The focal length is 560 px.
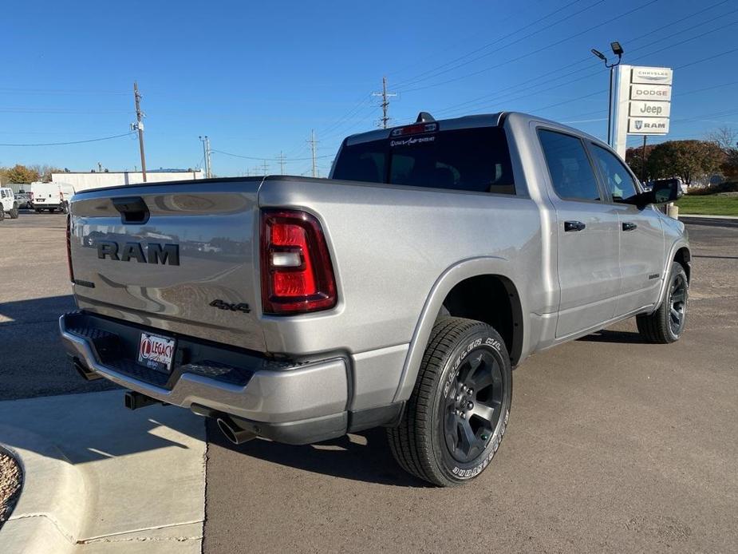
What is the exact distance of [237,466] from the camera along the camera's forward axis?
10.6ft

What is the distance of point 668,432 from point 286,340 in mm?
2751

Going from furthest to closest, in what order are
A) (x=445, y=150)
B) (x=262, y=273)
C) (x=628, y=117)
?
(x=628, y=117) > (x=445, y=150) > (x=262, y=273)

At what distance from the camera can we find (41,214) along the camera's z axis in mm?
40344

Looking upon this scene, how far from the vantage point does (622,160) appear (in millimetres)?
4945

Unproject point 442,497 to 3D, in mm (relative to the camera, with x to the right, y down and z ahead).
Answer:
(371, 1116, 2848)

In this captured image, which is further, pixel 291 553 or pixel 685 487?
pixel 685 487

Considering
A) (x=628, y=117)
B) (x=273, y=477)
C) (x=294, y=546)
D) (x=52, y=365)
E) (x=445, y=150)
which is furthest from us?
(x=628, y=117)

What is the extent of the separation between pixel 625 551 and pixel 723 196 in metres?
53.2

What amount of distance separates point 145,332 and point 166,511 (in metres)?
0.89

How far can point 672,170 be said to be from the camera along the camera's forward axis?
178 ft

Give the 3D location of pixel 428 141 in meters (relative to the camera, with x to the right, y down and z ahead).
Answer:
(0.42, -0.95, 3.93)

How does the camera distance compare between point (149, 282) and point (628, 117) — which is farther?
point (628, 117)

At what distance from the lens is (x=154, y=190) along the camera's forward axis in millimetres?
2539

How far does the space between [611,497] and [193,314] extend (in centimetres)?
222

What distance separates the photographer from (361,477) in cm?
307

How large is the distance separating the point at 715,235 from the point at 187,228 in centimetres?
1972

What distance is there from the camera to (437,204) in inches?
103

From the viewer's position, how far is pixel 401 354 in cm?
241

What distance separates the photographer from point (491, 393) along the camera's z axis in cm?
313

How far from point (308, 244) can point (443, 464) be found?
1.36m

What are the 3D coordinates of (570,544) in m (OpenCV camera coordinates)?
(0.88, 1.16, 2.46)
